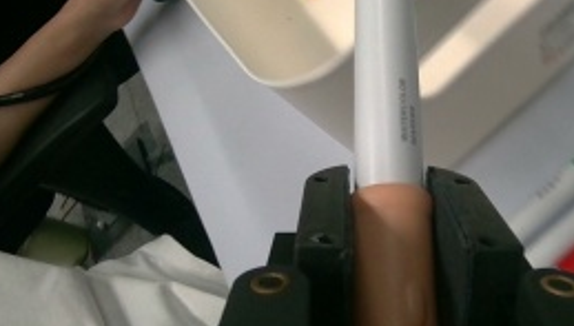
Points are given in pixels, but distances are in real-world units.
distance between the spot at pixel <120, 178> and the spot at pixel <187, 76>:
20.6 cm
sensor-to-spot at pixel <411, 36> distance:
12.5 cm
est. distance the spot at pixel <570, 96> to the spot at pixel <371, 309>:
24.7 cm
